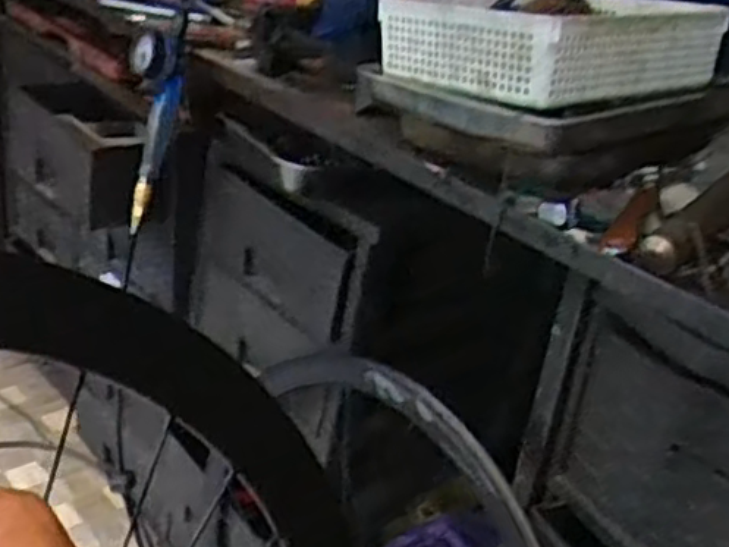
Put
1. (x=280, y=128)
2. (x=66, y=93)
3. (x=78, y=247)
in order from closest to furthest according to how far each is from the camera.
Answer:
(x=280, y=128), (x=66, y=93), (x=78, y=247)

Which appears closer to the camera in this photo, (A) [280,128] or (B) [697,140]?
(B) [697,140]

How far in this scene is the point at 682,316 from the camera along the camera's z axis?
0.748 metres

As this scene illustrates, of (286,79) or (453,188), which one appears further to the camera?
(286,79)

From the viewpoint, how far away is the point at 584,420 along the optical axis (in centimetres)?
87.1

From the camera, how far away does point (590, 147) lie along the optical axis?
875mm

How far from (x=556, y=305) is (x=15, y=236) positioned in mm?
1383

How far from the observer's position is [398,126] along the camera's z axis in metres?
1.039

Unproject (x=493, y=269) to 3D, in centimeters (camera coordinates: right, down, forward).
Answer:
(12.7, -0.4, 89.7)

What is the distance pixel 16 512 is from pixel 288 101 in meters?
0.892

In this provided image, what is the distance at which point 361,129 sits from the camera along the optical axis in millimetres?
1076

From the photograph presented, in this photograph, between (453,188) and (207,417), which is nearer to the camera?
(207,417)

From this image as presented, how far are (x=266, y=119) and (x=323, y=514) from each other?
770mm

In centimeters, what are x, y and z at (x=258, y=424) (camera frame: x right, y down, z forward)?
(-5.3, 7.6, 45.6)

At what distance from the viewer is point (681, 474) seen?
79.1 centimetres

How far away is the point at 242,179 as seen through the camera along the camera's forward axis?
1.236 metres

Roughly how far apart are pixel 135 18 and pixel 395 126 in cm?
54.6

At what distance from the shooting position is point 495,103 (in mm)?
860

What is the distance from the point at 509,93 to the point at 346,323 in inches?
14.83

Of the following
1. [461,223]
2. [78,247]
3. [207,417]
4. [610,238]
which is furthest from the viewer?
[78,247]

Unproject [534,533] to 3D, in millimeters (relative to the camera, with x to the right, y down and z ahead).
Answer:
(166, 253, 887)

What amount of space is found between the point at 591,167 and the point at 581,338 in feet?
0.583

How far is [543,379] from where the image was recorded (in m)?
0.899
